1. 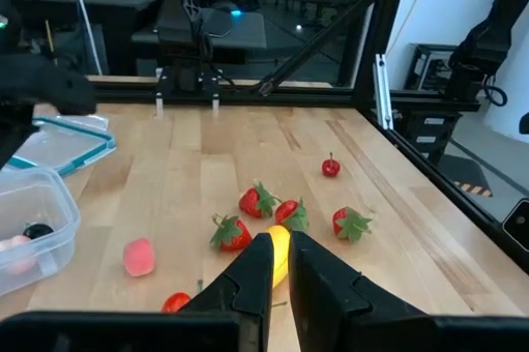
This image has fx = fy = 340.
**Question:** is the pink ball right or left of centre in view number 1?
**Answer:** left

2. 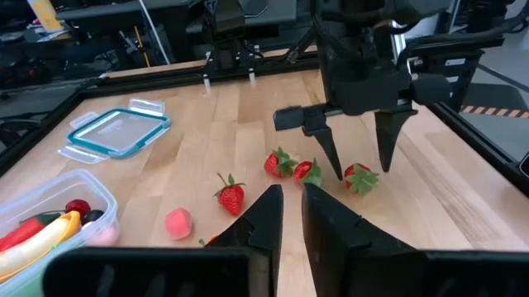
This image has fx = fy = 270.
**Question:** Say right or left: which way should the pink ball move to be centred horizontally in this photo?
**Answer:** right

